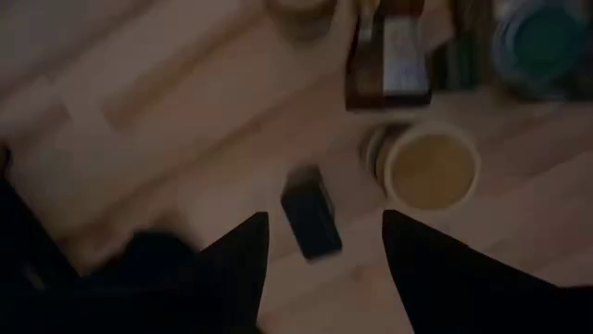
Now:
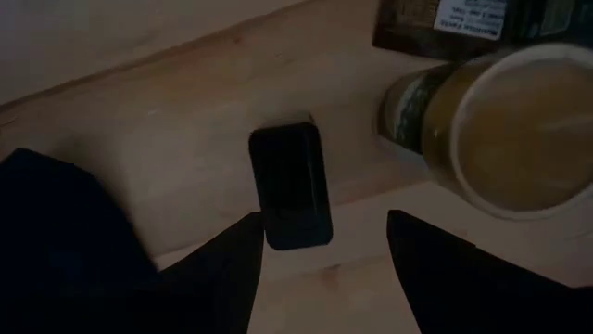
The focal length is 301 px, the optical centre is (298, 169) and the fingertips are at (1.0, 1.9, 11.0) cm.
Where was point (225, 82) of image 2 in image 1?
[256, 157]
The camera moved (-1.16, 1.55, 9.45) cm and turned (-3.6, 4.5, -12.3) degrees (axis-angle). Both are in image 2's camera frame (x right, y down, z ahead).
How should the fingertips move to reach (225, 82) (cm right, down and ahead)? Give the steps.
Match in image 1: (256, 157)
Lens distortion: small
With the camera's turn undone = (256, 157) rotated by (3.6, -4.5, 12.3) degrees = (237, 126)
Shift in y = 126 - 82 = 44 px
Pixels from centre = 126 - 169 = -43 px
Depth = (focal length * move down - pixels from centre * move ahead) / shift = (301 * 1.55 - (-43) * 9.45) / 44 = (466.55 - (-406.35)) / 44 = 872.9 / 44 = 19.8 cm
Right of the camera = (x - centre x) * depth / focal length = (225 - 298) * 19.8 / 301 = -4.8 cm
Down from the camera = (y - centre y) * depth / focal length = (82 - 169) * 19.8 / 301 = -5.7 cm
Offset = (right, down, depth) - fingertips = (-4.8, -5.7, 19.8) - (1.0, 1.9, 11.0) = (-5.8, -7.6, 8.8) cm
If I closed now, would that point be between the fingertips? no
